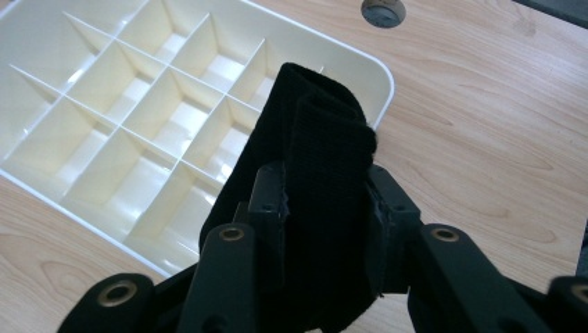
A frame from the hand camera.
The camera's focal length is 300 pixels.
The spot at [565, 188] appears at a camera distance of 27.2 centimeters.
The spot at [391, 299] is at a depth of 24.2 centimeters.
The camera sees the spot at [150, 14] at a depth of 28.6 centimeters.
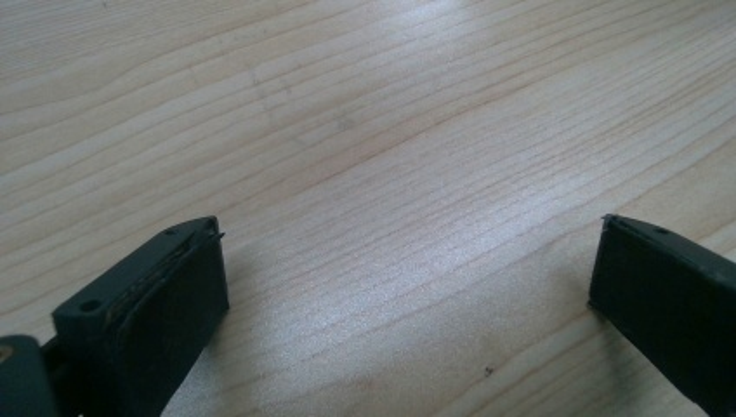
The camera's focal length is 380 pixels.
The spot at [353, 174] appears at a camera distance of 11.4 centimeters.
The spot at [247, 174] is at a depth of 11.4 centimeters.
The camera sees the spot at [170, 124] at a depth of 12.3 centimeters.
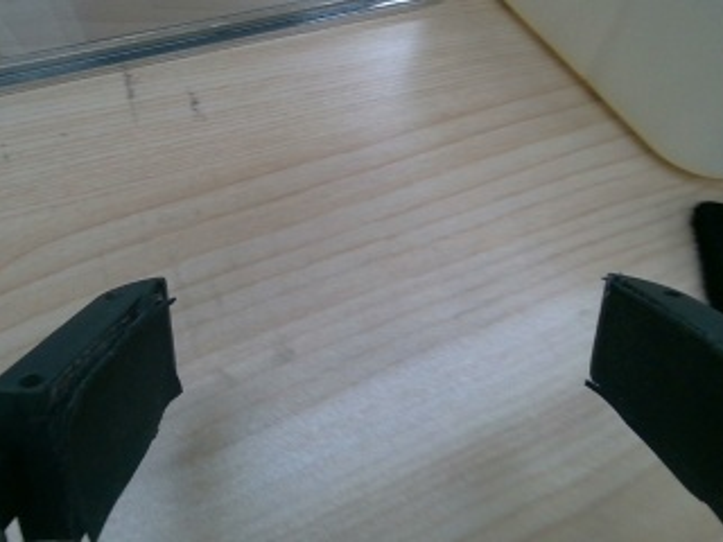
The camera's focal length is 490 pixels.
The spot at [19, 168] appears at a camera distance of 15.1 centimeters.
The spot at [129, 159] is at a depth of 15.7 centimeters.
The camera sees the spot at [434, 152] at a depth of 17.3 centimeters.
